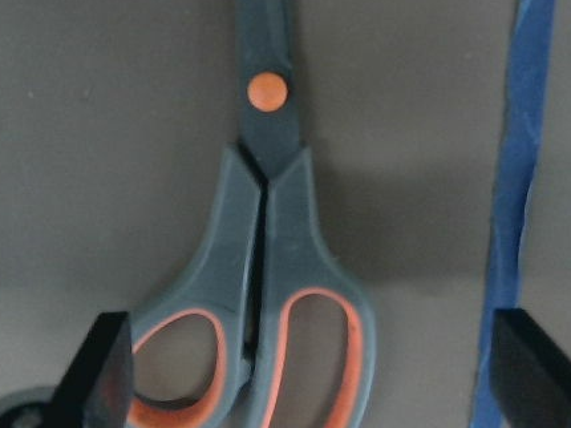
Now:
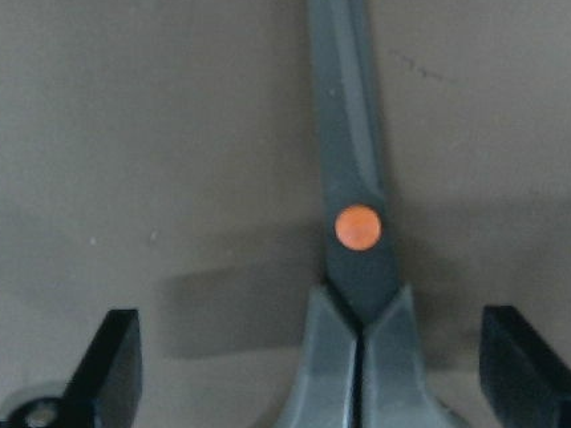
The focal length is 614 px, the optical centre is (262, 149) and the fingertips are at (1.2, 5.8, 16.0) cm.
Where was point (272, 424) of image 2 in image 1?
[186, 265]
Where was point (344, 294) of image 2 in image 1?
[252, 151]
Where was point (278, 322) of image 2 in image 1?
[195, 175]
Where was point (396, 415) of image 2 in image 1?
[291, 258]
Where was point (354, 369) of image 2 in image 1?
[258, 217]
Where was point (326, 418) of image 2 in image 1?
[230, 257]
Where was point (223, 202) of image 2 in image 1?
[151, 66]
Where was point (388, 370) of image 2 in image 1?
[286, 218]
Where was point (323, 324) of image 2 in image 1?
[233, 178]
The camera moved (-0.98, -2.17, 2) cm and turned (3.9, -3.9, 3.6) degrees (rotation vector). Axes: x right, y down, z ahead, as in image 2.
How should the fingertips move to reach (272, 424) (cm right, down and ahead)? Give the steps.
Same point in image 1: (186, 265)
Lens distortion: small
With the camera's turn undone = (186, 265) rotated by (-3.9, 3.9, -3.6) degrees = (236, 311)
Shift in y = 311 - 424 = -113 px
Pixels from centre = 311 - 149 = 162 px
Depth = (focal length * move down - pixels from centre * move ahead) / shift = (614 * (-2.17) - 162 * 2) / (-113) = (-1332.38 - 324) / (-113) = -1656.38 / (-113) = 14.7 cm
Right of the camera = (x - centre x) * depth / focal length = (272 - 262) * 14.7 / 614 = 0.2 cm
Down from the camera = (y - centre y) * depth / focal length = (424 - 149) * 14.7 / 614 = 6.6 cm
From the fingertips = (right, down, depth) - fingertips = (0.2, 6.6, 14.7) - (1.2, 5.8, 16.0) = (-1.0, 0.8, -1.3) cm
Between the fingers? yes
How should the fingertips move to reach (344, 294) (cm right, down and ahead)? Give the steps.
Same point in image 1: (252, 151)
Lens distortion: small
With the camera's turn undone = (252, 151) rotated by (-3.9, 3.9, -3.6) degrees = (295, 192)
Shift in y = 192 - 294 = -102 px
Pixels from centre = 192 - 149 = 43 px
Depth = (focal length * move down - pixels from centre * move ahead) / shift = (614 * (-2.17) - 43 * 2) / (-102) = (-1332.38 - 86) / (-102) = -1418.38 / (-102) = 13.9 cm
Right of the camera = (x - centre x) * depth / focal length = (344 - 262) * 13.9 / 614 = 1.9 cm
Down from the camera = (y - centre y) * depth / focal length = (294 - 149) * 13.9 / 614 = 3.3 cm
From the fingertips = (right, down, depth) - fingertips = (1.9, 3.3, 13.9) - (1.2, 5.8, 16.0) = (0.7, -2.5, -2.1) cm
Between the fingers? no
